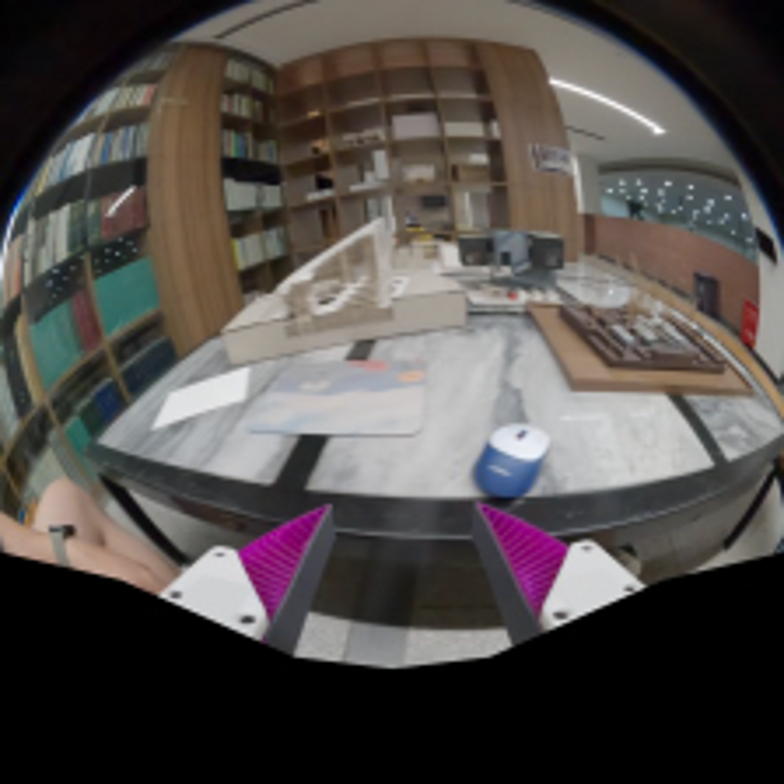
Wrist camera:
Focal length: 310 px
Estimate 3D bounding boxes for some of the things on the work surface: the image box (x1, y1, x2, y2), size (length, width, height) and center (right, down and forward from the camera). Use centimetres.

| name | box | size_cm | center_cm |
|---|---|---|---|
| blue and white mouse | [476, 424, 550, 497] | [8.2, 5.6, 3.9] | [12.0, 7.0, 27.9] |

